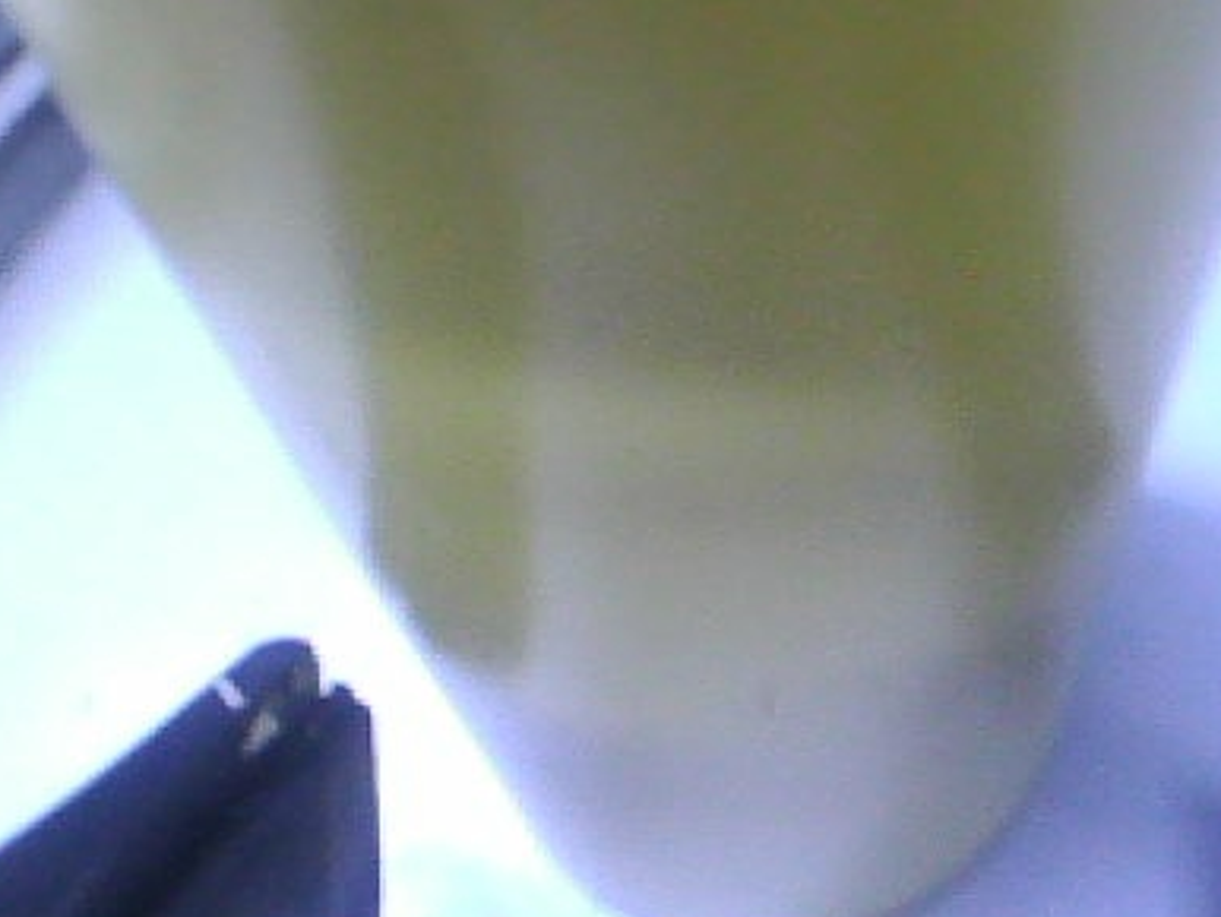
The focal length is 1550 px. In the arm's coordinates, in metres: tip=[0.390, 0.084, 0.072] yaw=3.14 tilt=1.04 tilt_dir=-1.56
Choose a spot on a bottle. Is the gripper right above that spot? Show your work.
Bottle: at (713, 226)
Spot straight below the gripper: (805, 741)
Offset right in the image ≈ -0.002 m
Offset up in the image ≈ -0.007 m (measured in the arm's xy plane; from this camera angle, the point appears above the landing spot)
Image right, in the arm's axes = (cos(yaw), sin(yaw)) = (cos(3.14), sin(3.14)) = (-1.000, 0.002)
Image up, in the arm's axes = (-sin(yaw), cos(yaw)) = (-0.002, -1.000)
Move = offset right · image right + offset up · image up = -0.002 · (-1.000, 0.002) + (-0.007) · (-0.002, -1.000) = (0.002, 0.007) m
Target = tip + move = (0.390, 0.084) + (0.002, 0.007) = (0.392, 0.091) m
Distance to move = √(0.002² + 0.007²) = 0.007 m
Lined up (within 0.02 m)? 0.007 < 0.02, so yes
